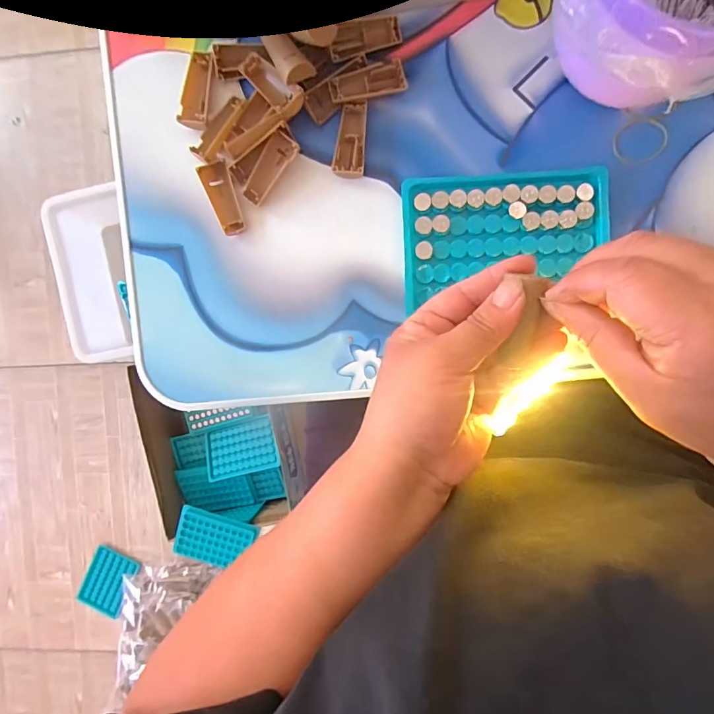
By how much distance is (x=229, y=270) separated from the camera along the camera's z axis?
0.316m

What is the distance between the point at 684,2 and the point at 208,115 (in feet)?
0.969

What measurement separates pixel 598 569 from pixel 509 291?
130mm

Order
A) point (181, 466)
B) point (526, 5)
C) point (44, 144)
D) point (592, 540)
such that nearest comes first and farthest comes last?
point (592, 540), point (526, 5), point (181, 466), point (44, 144)

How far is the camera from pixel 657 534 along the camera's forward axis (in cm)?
20.5

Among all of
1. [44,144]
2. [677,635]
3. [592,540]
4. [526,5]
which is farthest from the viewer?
[44,144]

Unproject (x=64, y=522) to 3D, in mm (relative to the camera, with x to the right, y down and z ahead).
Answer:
(-605, 343, 911)

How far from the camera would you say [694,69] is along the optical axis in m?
0.218

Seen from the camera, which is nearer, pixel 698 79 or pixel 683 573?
pixel 683 573

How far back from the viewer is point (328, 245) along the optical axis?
308mm

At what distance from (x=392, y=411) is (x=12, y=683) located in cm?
123.2

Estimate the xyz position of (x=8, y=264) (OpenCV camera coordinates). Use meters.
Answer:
(-0.708, -0.187, 0.897)

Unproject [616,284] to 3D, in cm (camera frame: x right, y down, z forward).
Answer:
(10.7, -3.0, 18.2)

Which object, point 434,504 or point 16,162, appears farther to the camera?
point 16,162

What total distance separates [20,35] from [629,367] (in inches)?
49.73

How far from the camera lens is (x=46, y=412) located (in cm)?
89.9

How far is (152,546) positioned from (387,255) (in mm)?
875

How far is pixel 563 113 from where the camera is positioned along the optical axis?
291 millimetres

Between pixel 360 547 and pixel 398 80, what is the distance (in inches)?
11.34

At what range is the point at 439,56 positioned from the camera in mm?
298

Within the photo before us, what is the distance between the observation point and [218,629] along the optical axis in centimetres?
23.0

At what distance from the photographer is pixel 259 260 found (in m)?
0.313

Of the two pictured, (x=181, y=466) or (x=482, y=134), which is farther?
(x=181, y=466)
